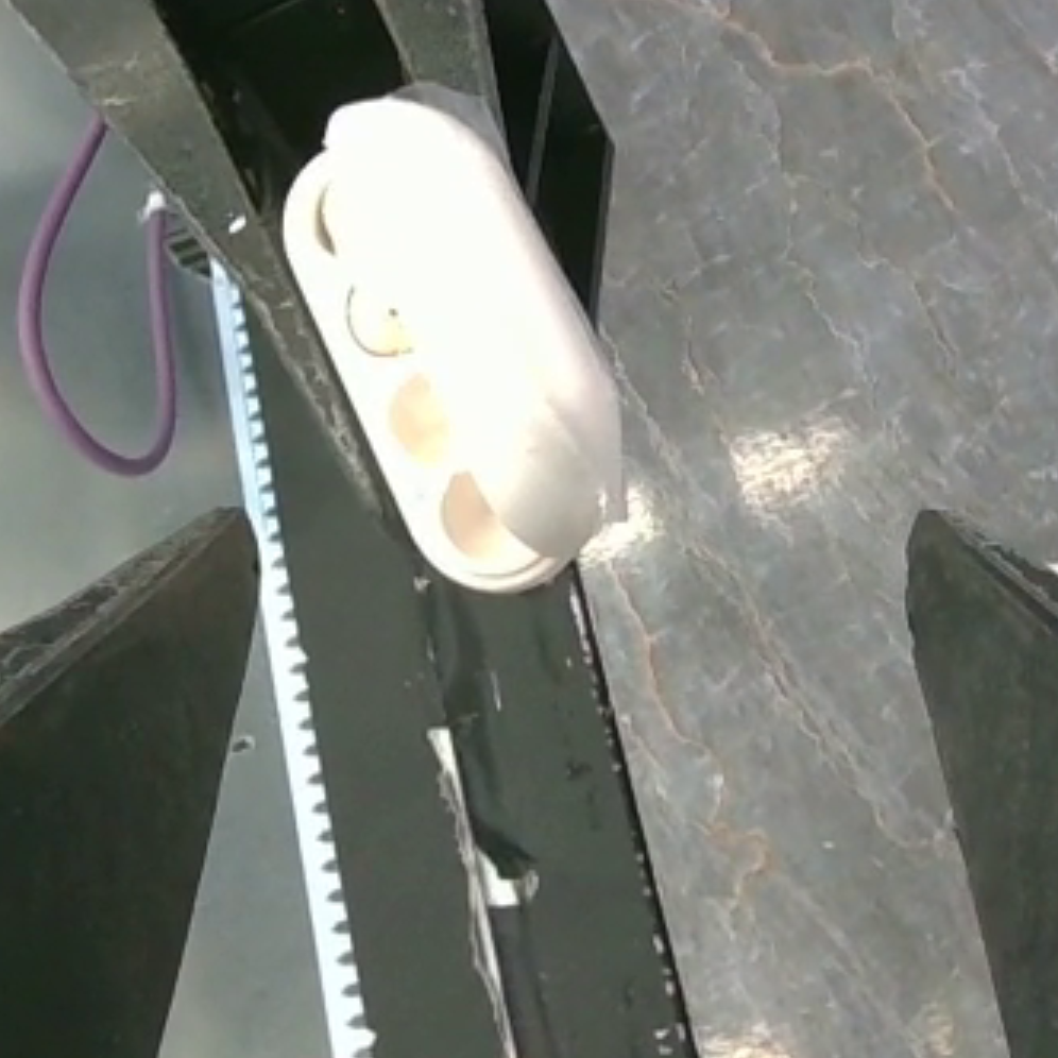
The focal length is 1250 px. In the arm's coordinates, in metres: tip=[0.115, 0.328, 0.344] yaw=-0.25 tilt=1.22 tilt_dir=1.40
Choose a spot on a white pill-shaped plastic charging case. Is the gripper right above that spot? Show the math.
White pill-shaped plastic charging case: at (470, 368)
Going straight down, the gripper lands at: (591, 553)
Error right in the image ≈ -0.011 m
Error up in the image ≈ 0.020 m
Image right, in the arm's axes = (cos(yaw), sin(yaw)) = (cos(-0.25), sin(-0.25)) = (0.969, -0.247)
Image up, in the arm's axes = (-sin(yaw), cos(yaw)) = (0.247, 0.969)
Move = error right × image right + error up × image up = -0.011 × (0.969, -0.247) + 0.020 × (0.247, 0.969) = (-0.006, 0.022) m
Goal = tip + move = (0.115, 0.328) + (-0.006, 0.022) = (0.109, 0.350) m
Length of the move = √((-0.006)² + 0.022²) = 0.023 m
Lined up (within 0.02 m)? 0.023 ≥ 0.02, so no
